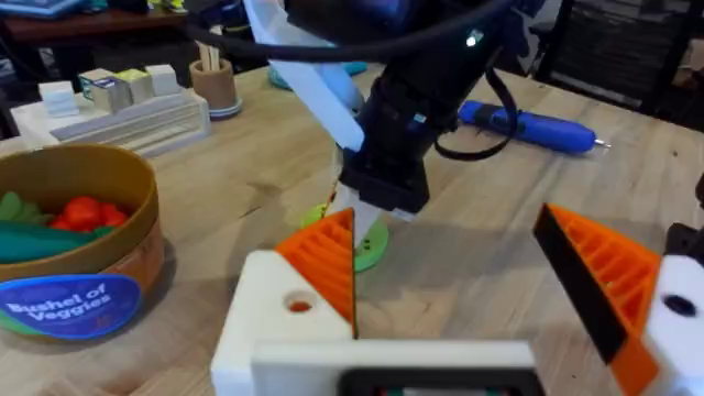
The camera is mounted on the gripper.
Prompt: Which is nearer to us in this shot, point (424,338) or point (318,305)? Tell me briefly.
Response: point (318,305)

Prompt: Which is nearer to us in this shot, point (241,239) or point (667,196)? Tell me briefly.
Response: point (241,239)

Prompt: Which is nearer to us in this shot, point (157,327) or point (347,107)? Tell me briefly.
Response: point (347,107)

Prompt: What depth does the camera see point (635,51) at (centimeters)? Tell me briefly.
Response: Somewhere near 145.8 centimetres.

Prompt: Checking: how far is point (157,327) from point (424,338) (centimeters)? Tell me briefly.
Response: It's about 21.3 centimetres.

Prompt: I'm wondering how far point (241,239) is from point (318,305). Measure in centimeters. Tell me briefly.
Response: It comes to 31.0 centimetres.

